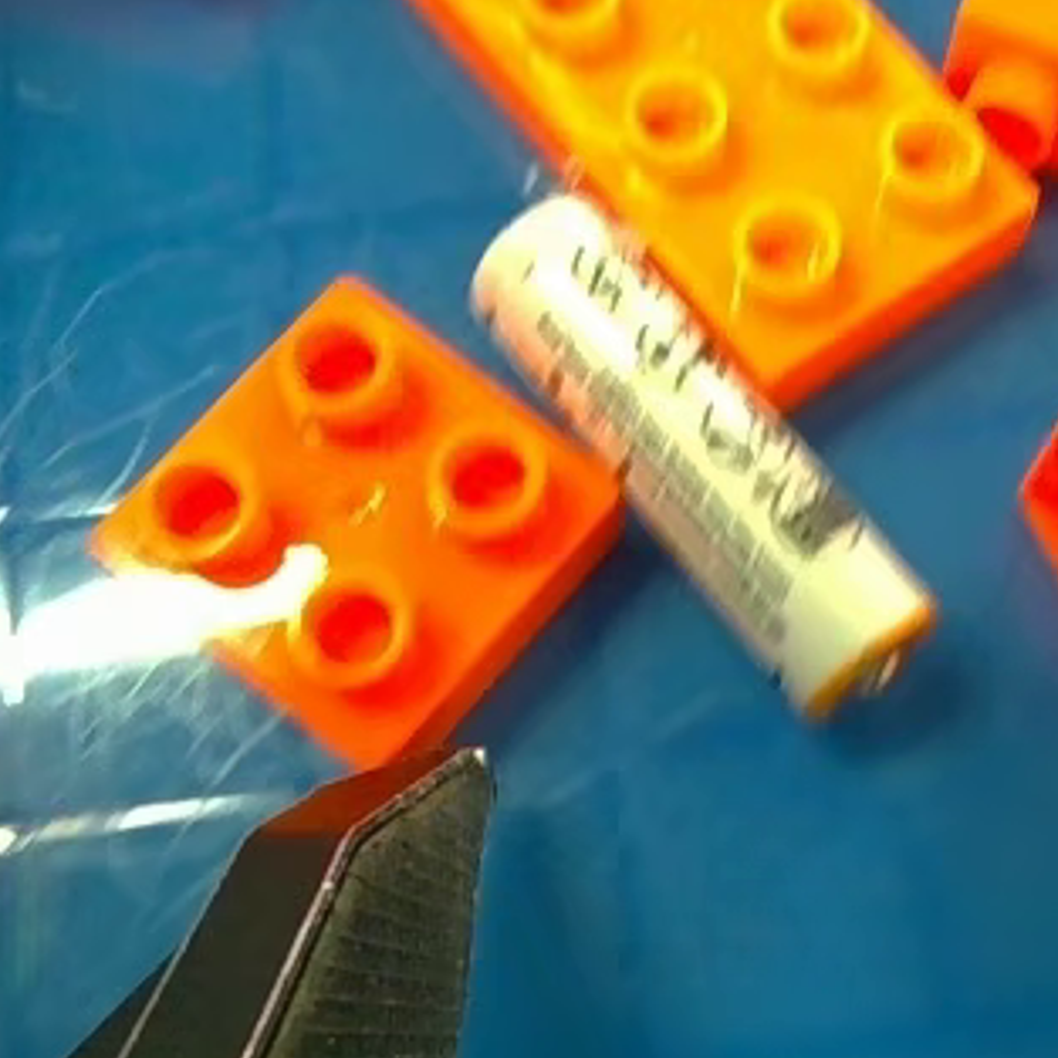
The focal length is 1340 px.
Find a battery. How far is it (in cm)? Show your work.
Location: (731, 488)
Endpoints: (633, 508), (763, 401)
Apparent size = √((763 - 633)² + (508 - 401)²) = 168 px
True size ≈ 1.4 cm
Depth = focal length × true size / apparent size = 1340 × 1.4 / 168 = 11.2 cm
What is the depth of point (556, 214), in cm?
11.5
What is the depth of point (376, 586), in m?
0.109
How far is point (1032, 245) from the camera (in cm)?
12.9
